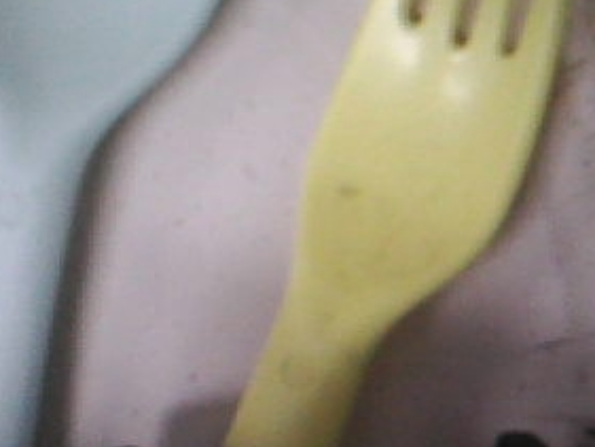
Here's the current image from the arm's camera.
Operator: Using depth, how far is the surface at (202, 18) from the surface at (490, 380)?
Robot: 5 cm
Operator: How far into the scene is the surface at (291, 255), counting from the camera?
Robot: 12 cm
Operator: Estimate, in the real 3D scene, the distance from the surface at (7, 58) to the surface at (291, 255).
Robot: 4 cm
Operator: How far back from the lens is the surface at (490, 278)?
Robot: 12 cm
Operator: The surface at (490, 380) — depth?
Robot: 12 cm
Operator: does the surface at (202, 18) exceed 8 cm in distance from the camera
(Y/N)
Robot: Y
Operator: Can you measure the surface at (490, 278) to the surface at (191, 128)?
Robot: 4 cm
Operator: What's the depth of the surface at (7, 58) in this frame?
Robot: 12 cm
